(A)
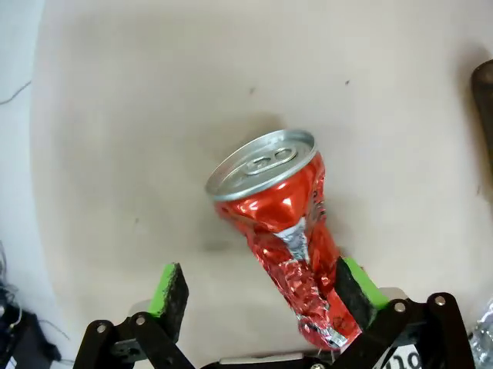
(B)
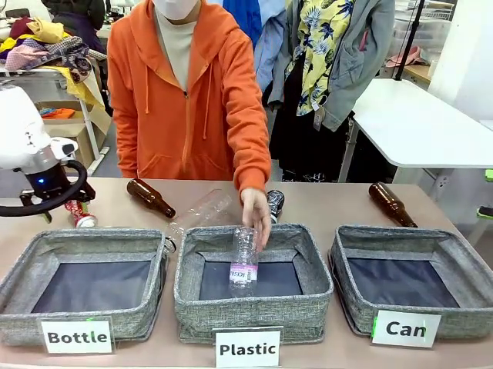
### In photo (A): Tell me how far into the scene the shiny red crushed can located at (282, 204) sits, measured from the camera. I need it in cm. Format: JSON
{"answer_cm": 11}

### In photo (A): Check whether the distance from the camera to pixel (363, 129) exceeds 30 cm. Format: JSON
{"answer": false}

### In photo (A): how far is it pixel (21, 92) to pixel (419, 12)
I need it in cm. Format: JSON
{"answer_cm": 25}

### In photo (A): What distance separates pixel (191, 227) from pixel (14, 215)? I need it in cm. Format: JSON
{"answer_cm": 13}

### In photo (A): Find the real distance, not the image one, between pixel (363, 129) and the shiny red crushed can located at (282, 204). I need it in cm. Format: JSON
{"answer_cm": 8}

